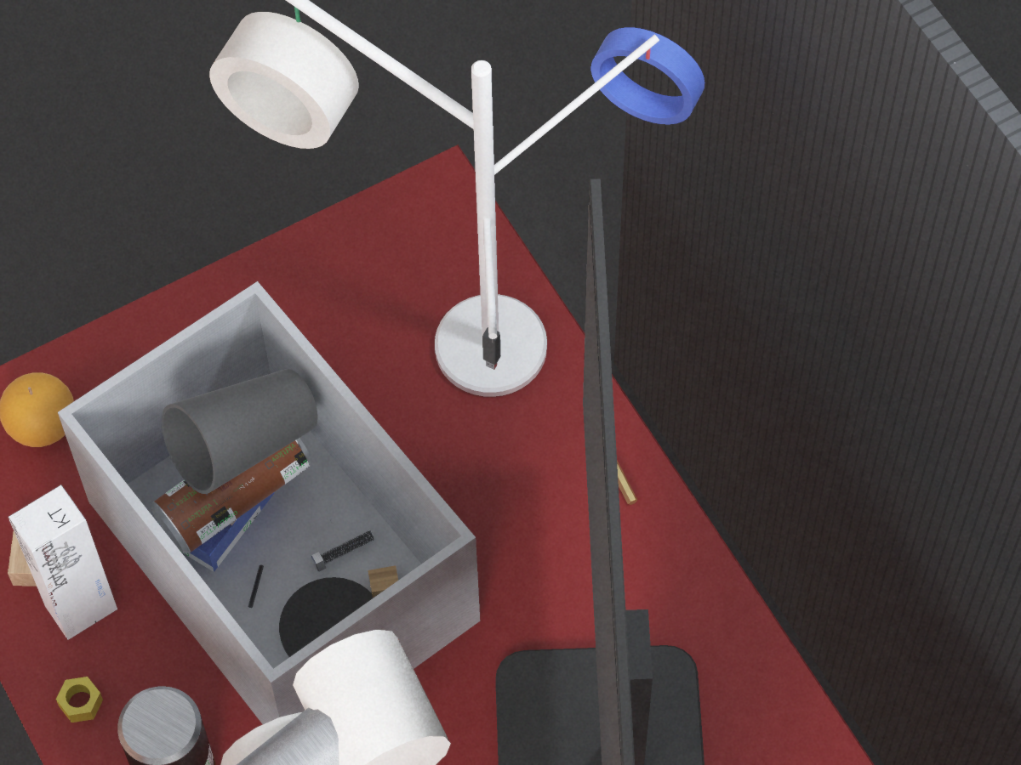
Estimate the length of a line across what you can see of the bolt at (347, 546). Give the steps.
Physical size: about 5.8 cm
Edges: (313, 564), (372, 534)
Size in the image = sqrt((372 - 313)^2 + (564 - 534)^2) = 66 px
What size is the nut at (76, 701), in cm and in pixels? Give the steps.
Physical size: about 3.3 cm
Edges: (63, 712), (95, 687)
Size in the image = sqrt((95 - 63)^2 + (712 - 687)^2) = 41 px
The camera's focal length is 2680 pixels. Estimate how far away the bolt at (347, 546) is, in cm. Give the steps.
Depth = focal length * physical size / size in the image = 2680 * 5.8 / 66 = 235.5 cm
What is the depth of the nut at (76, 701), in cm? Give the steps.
Depth = focal length * physical size / size in the image = 2680 * 3.3 / 41 = 215.7 cm
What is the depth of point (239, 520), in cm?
229.0
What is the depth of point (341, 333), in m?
2.412
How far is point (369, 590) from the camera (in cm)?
229.0
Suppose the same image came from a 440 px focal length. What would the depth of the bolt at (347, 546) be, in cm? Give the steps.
Depth = focal length * physical size / size in the image = 440 * 5.8 / 66 = 38.7 cm
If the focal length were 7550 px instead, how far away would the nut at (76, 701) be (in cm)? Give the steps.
Depth = focal length * physical size / size in the image = 7550 * 3.3 / 41 = 607.7 cm
